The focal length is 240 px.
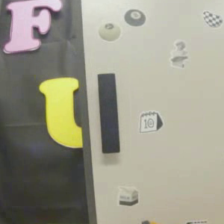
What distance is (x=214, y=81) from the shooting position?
1.597 ft

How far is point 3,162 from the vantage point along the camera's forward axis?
1008 millimetres

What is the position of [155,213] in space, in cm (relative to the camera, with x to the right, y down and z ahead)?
(9.6, 24.4, 46.2)

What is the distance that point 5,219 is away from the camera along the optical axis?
3.266ft

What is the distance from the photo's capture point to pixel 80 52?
49.1cm

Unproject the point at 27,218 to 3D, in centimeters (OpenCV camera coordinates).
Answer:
(-40.2, 59.3, 100.3)

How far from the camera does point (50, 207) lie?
3.316 ft

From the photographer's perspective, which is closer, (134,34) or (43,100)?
(134,34)

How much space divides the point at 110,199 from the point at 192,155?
0.199 metres

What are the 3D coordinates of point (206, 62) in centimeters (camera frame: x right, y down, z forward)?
(21.1, -12.1, 49.0)

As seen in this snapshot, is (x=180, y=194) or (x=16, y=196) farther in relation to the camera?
(x=16, y=196)

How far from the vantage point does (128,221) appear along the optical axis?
46.1 cm

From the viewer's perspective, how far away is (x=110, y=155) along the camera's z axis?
474mm

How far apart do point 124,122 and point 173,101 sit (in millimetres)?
113

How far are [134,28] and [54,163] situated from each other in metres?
0.765

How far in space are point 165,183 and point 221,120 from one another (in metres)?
0.195

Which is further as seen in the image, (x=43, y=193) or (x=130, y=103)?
(x=43, y=193)

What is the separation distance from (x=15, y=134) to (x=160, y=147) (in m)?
0.770

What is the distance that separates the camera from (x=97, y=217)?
1.534 feet

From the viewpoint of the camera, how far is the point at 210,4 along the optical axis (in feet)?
1.660

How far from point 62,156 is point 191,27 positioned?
795mm
